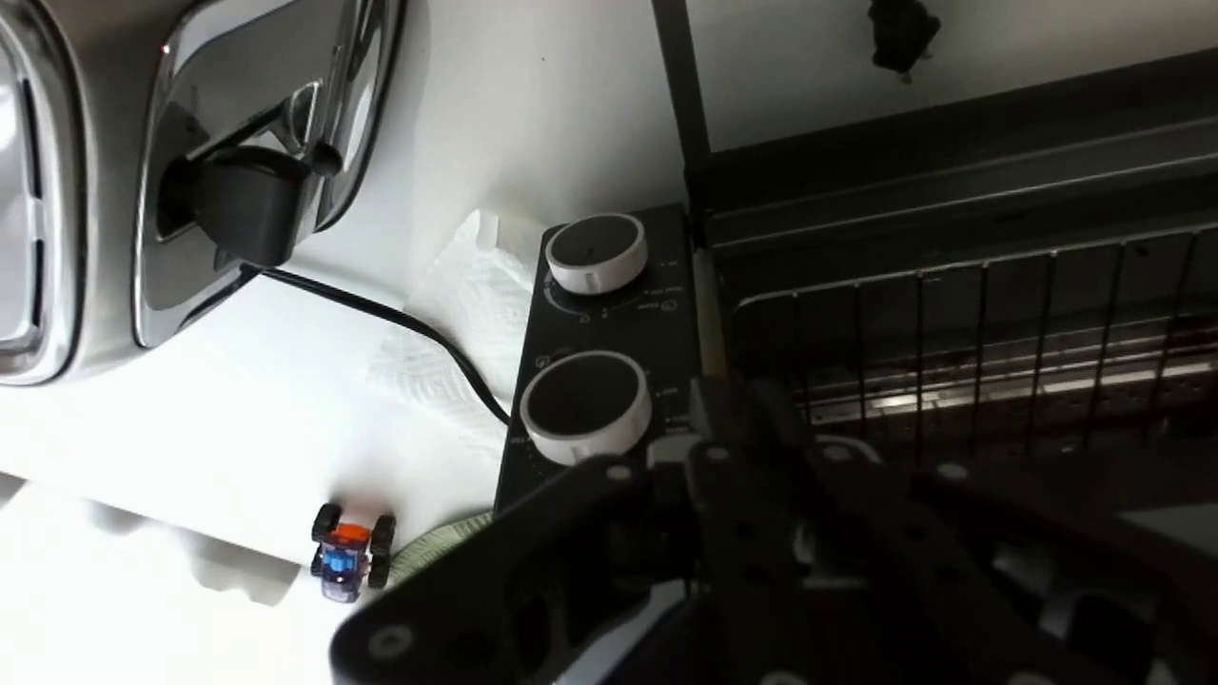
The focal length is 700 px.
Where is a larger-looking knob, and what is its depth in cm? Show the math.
Position in the image: (585, 402)
Edge pixels: (522, 420), (649, 393)
Span in pixels = sqrt((649 - 522)**2 + (420 - 393)**2) = 130 px
True span ~ 4.2 cm
Distance = focal length * true span / span in pixels = 700 * 4.2 / 130 = 22.6 cm
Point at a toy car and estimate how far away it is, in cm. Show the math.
Position in the image: (353, 553)
Edge pixels: (343, 602), (354, 524)
Span in pixels = sqrt((354 - 343)**2 + (602 - 524)**2) = 79 px
True span ~ 5.5 cm
Distance = focal length * true span / span in pixels = 700 * 5.5 / 79 = 48.7 cm
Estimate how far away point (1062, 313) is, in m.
0.279
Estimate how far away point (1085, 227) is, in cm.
26.6
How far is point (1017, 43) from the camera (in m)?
0.294
